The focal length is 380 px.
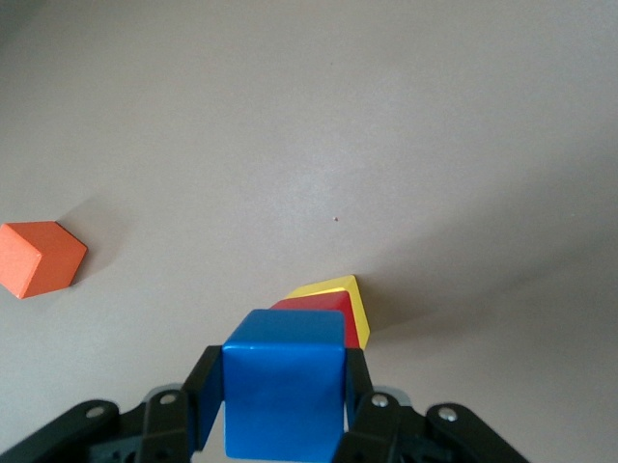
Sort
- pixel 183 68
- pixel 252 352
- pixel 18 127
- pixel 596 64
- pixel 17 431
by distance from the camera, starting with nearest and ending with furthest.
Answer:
pixel 252 352
pixel 596 64
pixel 183 68
pixel 18 127
pixel 17 431

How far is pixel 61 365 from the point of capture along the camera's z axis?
14.98 inches

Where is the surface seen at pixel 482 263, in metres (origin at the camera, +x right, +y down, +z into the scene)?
(0.125, 0.023, 0.273)

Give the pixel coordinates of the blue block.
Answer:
(285, 394)

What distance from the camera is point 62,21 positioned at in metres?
0.351

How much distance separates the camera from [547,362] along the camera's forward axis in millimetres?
266

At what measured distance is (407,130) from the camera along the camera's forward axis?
0.917 feet

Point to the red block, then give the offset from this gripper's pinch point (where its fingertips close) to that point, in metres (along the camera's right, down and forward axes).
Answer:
(331, 301), offset (0.023, -0.018, 0.065)

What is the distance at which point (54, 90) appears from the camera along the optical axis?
358 millimetres

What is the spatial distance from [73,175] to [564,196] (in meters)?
0.420

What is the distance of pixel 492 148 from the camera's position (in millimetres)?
266

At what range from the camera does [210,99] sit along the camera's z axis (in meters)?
0.318

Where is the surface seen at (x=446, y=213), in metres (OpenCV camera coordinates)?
(0.100, -0.014, 0.277)

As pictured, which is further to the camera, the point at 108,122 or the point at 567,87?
the point at 108,122

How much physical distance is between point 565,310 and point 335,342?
21.0 centimetres

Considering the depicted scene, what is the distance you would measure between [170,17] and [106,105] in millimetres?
99

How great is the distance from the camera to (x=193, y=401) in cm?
11.9

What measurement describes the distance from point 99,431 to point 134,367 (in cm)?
29.0

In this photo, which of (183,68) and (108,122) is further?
(108,122)
